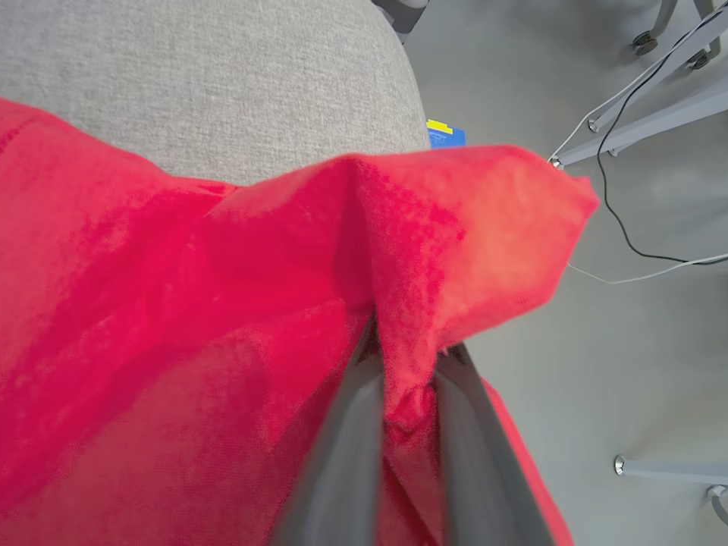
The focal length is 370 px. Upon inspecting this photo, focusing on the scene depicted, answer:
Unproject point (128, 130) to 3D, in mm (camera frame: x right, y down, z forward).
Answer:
(-100, -61, 164)

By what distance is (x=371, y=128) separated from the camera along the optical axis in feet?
0.762

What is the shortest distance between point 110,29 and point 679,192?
1451 mm

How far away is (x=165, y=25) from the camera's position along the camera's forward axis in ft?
0.610

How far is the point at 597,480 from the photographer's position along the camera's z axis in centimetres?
81.7

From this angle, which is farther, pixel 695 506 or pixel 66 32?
pixel 695 506

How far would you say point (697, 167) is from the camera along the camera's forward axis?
113.9cm

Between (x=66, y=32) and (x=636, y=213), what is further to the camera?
(x=636, y=213)

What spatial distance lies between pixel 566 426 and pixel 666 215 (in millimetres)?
741

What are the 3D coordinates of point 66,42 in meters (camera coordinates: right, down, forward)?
(-0.128, -0.099, 0.163)

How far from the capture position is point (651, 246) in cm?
100.6

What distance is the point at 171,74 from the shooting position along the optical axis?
180 mm

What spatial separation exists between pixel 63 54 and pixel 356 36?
6.71 inches

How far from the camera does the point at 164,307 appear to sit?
5.60 inches

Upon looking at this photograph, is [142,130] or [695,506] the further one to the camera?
[695,506]

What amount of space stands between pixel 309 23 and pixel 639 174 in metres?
1.183

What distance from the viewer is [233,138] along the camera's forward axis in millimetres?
185

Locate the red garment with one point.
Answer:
(139,319)
